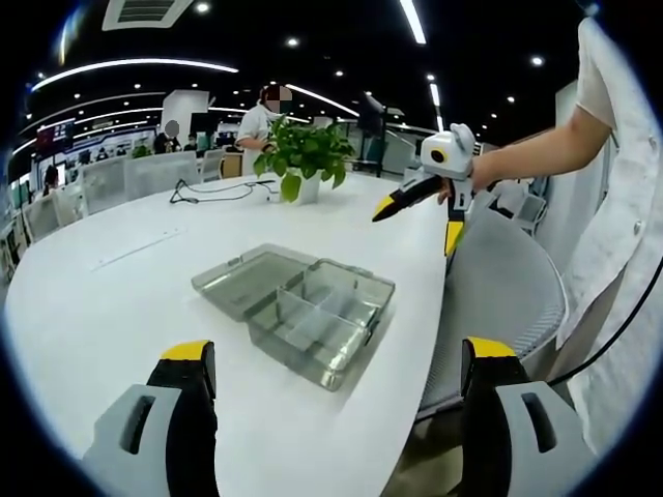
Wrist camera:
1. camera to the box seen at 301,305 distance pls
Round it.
22cm
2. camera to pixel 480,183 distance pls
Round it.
29cm
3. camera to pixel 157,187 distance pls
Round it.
81cm
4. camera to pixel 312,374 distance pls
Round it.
19cm
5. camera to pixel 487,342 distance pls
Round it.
8cm
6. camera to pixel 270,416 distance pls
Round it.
14cm
